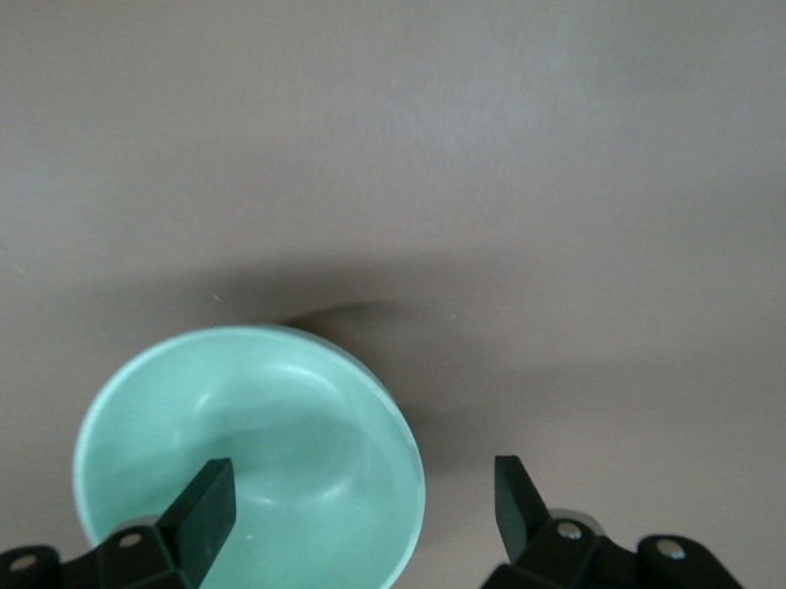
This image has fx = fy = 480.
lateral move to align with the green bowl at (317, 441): 1.0 inches left
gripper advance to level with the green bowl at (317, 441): 2.0 inches
